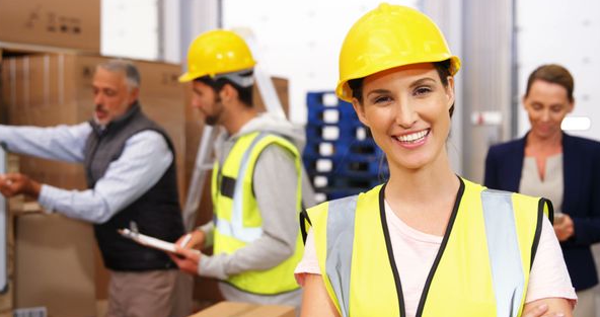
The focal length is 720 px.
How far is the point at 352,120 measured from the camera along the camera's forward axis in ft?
18.0

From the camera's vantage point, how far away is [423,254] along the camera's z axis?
140 cm

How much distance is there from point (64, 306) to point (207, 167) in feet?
4.22

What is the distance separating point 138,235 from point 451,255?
1.83 m

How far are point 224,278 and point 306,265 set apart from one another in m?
1.29

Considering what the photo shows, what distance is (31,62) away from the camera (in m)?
4.06

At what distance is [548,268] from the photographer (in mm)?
1351

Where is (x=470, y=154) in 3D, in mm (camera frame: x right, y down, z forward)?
(1608, -38, 6764)

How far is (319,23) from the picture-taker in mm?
7106

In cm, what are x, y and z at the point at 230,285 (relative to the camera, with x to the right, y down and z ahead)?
(-27, 49, 277)

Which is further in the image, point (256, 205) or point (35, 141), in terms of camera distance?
point (35, 141)

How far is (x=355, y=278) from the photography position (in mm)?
1406

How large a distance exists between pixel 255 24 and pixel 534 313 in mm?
6402

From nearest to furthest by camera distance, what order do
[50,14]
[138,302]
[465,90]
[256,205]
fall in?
1. [256,205]
2. [138,302]
3. [50,14]
4. [465,90]

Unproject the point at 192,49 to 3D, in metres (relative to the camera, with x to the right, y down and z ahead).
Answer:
(-0.47, -0.47, 3.09)

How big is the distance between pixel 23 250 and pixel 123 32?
16.6 ft

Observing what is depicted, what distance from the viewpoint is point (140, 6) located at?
7.94 metres

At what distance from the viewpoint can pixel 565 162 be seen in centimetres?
281

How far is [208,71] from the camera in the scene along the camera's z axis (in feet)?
9.78

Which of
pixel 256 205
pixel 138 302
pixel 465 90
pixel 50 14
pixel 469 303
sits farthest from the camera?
pixel 465 90

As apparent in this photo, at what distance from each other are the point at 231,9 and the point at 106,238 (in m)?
4.72

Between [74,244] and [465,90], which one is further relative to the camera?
[465,90]

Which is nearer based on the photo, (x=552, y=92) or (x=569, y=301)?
(x=569, y=301)
